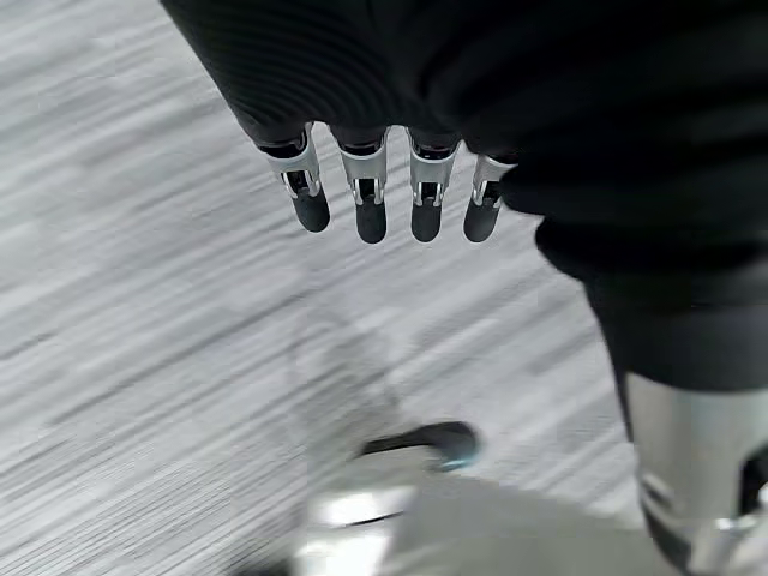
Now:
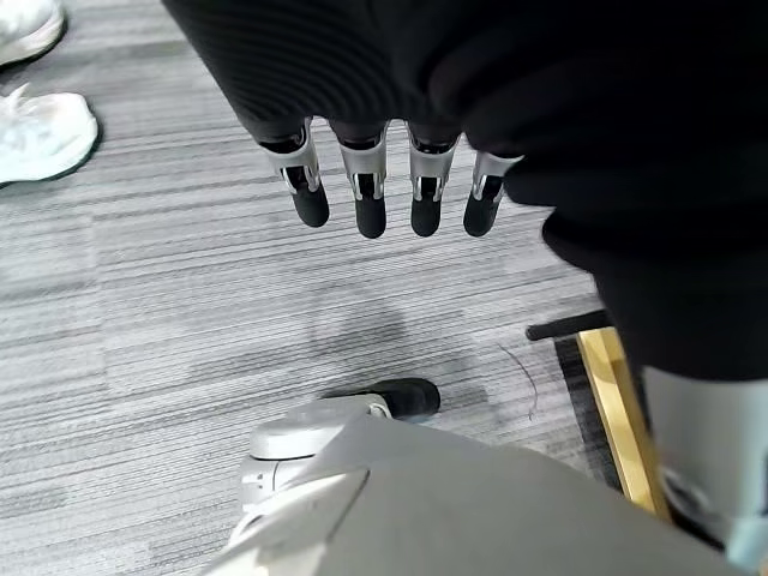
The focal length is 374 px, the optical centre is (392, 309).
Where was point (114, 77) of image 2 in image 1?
hidden
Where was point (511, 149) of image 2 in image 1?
on the gripper
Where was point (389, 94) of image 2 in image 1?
on the gripper
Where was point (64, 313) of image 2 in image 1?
[270, 337]
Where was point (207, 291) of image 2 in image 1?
[396, 283]
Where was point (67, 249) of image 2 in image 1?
[252, 272]
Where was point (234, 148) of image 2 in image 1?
hidden
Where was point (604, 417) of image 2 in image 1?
out of view
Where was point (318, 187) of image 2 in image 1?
on the gripper
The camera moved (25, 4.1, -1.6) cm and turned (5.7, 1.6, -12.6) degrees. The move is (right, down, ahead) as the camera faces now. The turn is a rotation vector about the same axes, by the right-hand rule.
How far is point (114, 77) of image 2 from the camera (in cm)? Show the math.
Same point in image 1: hidden, so can't triangulate
Estimated depth ≈ 55.7 cm
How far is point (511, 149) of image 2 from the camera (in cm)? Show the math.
Same point in image 1: it moves with the camera, so can't triangulate
Estimated depth ≈ 6.5 cm
